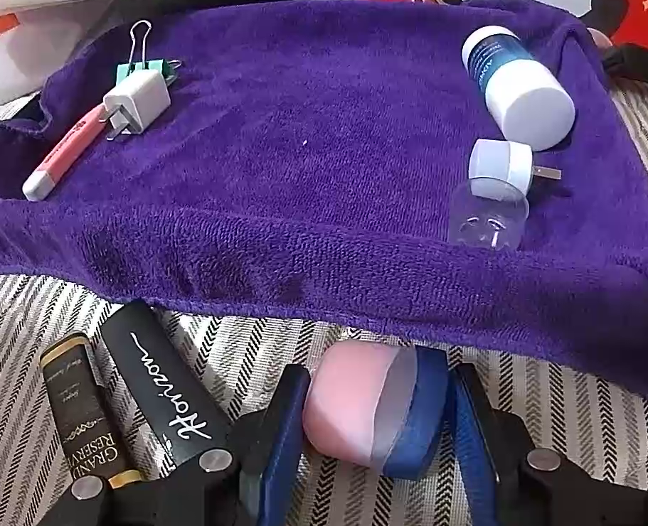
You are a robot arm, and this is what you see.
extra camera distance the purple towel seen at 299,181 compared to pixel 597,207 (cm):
4.5
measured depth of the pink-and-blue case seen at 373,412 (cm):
10.2
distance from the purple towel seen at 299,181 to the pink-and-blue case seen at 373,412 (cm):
10.6
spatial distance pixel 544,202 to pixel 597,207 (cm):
2.6
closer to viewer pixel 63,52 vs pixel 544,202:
pixel 544,202
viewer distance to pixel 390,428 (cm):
10.0
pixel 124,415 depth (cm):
12.6
